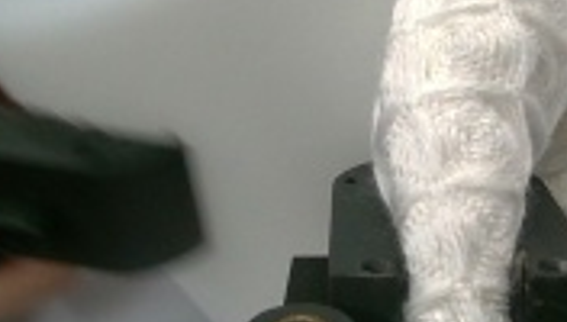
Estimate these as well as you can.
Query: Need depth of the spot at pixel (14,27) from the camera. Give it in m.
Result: about 0.108m
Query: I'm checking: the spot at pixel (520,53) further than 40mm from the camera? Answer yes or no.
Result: yes
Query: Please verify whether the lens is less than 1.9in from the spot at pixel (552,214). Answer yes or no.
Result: no
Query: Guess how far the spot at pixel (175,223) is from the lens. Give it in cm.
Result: about 10.6cm
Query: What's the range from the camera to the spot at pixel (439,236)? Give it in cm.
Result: about 7.8cm
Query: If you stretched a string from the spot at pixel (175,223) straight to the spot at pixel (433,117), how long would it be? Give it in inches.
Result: about 1.7in
